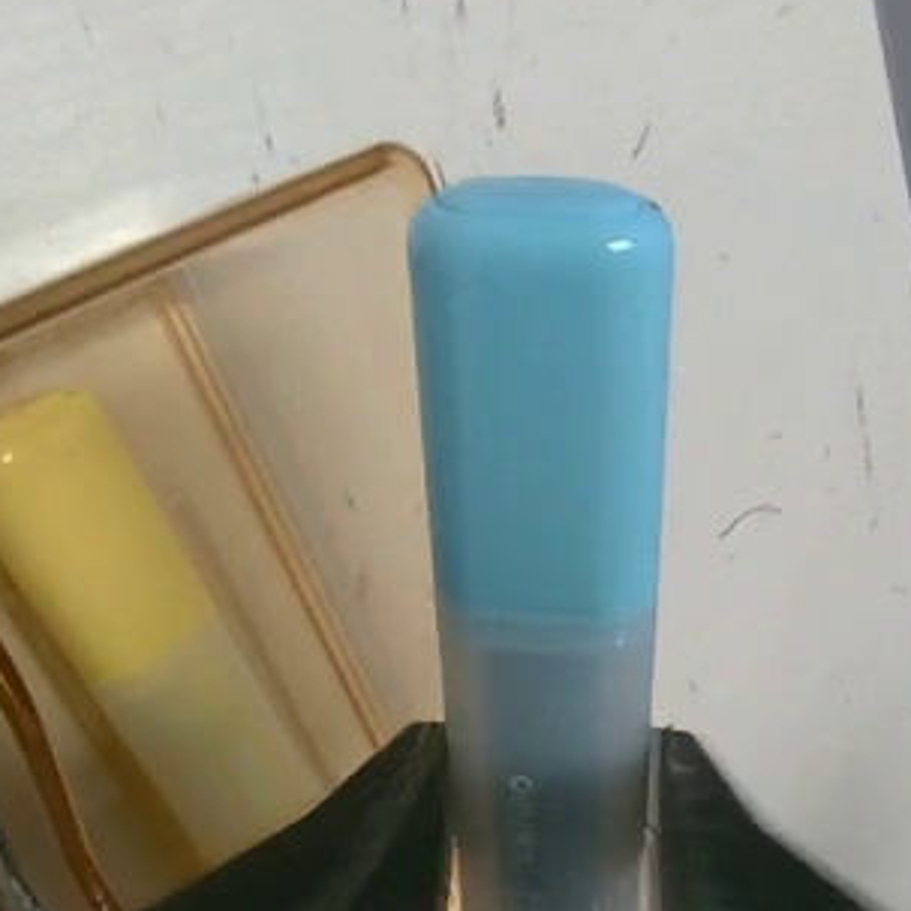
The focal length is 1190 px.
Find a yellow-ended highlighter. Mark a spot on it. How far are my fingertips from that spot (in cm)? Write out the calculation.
Where the fingertips would meet: at (548, 752), depth ≈ 14.9 cm
Yellow-ended highlighter: at (49, 485), depth ≈ 16.5 cm
Forward = object depth - fingertip depth = 16.5 - 14.9 = 1.6 cm
Right of the fingertips ≈ -7.1 cm
Down from the fingertips ≈ -3.5 cm
Distance = √(forward² + right² + down²) = √(1.6² + (-7.1)² + (-3.5)²) = 8.1 cm
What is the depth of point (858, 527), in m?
0.368
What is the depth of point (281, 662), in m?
0.219
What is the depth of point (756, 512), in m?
0.327
